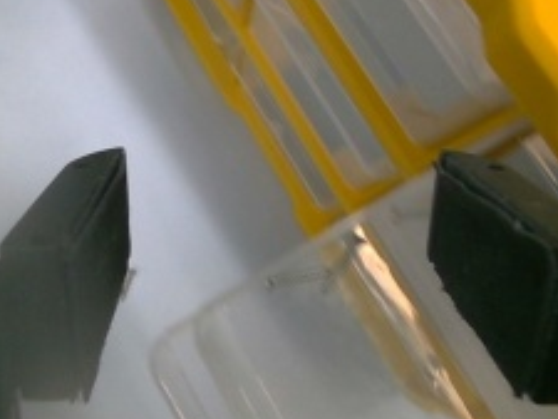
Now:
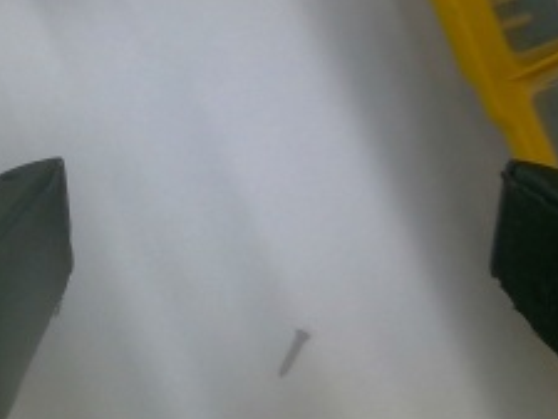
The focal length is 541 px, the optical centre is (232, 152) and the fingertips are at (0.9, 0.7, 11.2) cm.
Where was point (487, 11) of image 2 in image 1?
[215, 46]
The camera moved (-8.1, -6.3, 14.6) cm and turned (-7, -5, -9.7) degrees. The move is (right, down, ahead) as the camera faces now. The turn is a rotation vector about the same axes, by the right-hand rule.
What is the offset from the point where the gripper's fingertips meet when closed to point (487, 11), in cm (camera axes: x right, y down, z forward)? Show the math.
Same point in image 1: (215, 46)
Lens distortion: small
Corrected for the turn = (215, 46) rotated by (7, 5, 9.7) degrees = (287, -22)
Shift in x = 287 - 487 = -200 px
Pixels from centre = 287 - 232 = 55 px
Depth = (focal length * move right - pixels from centre * move ahead) / shift = (541 * (-8.1) - 55 * 14.6) / (-200) = (-4382.1 - 803) / (-200) = -5185.1 / (-200) = 25.9 cm
Right of the camera = (x - centre x) * depth / focal length = (487 - 232) * 25.9 / 541 = 12.2 cm
Down from the camera = (y - centre y) * depth / focal length = (11 - 152) * 25.9 / 541 = -6.8 cm
From the fingertips = (right, down, depth) - fingertips = (12.2, -6.8, 25.9) - (0.9, 0.7, 11.2) = (11.3, -7.5, 14.7) cm
Between the fingers? no
